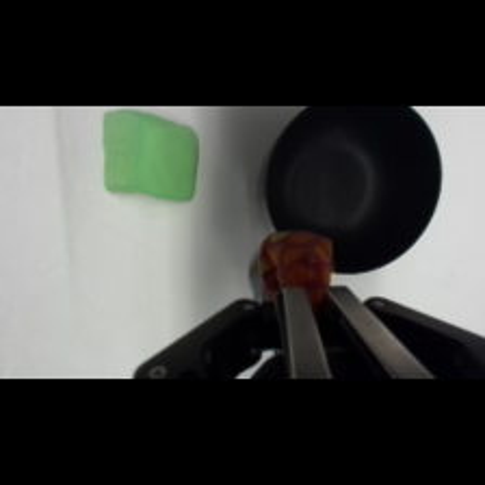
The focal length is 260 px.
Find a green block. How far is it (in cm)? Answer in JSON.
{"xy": [156, 156], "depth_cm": 25.8}
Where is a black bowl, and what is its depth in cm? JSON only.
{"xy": [366, 178], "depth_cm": 31.0}
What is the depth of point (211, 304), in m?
0.336
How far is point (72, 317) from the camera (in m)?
0.325
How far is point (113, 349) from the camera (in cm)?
33.8
